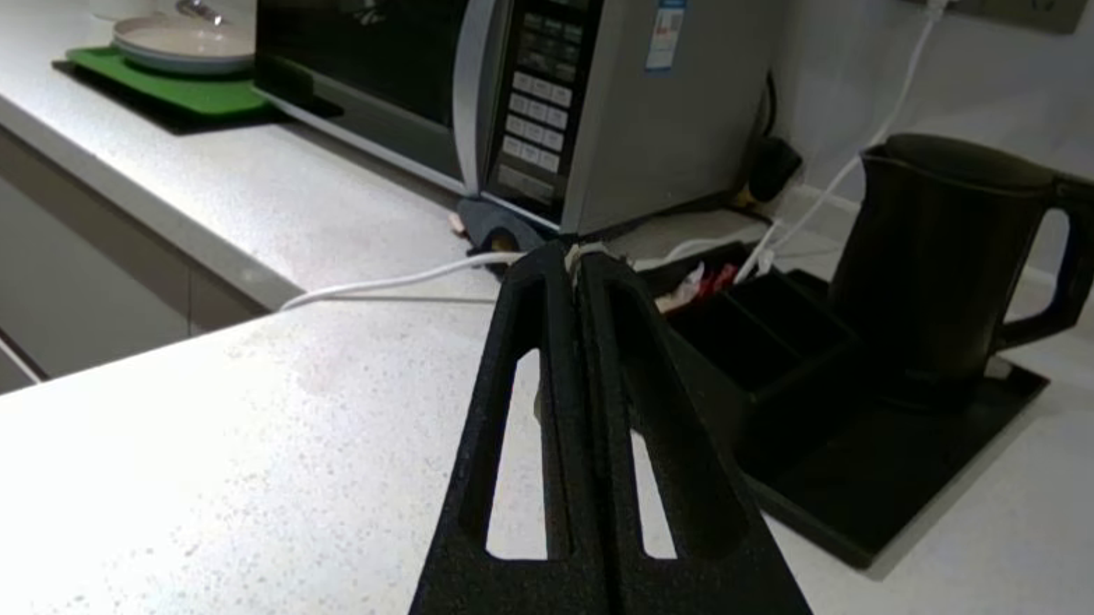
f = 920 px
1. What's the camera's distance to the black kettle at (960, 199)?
Around 25.5 in
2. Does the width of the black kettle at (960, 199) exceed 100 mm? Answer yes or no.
Yes
